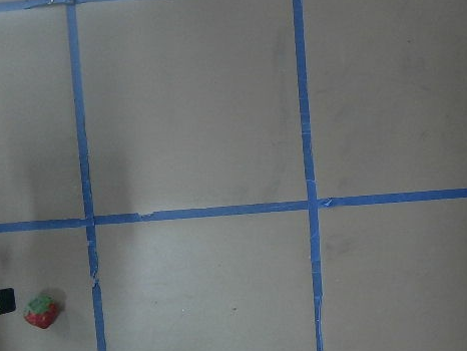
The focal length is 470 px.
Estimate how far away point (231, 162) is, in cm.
50.3
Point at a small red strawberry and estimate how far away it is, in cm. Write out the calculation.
Pixel: (41, 311)
Edges: (29, 303), (54, 319)
Span in pixels = sqrt((54 - 29)**2 + (319 - 303)**2) = 30 px
Physical span ~ 3.2 cm
Distance from the camera = focal length * physical span / span in pixels = 470 * 3.2 / 30 = 50.1 cm
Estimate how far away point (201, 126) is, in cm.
50.2
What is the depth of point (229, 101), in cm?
50.0
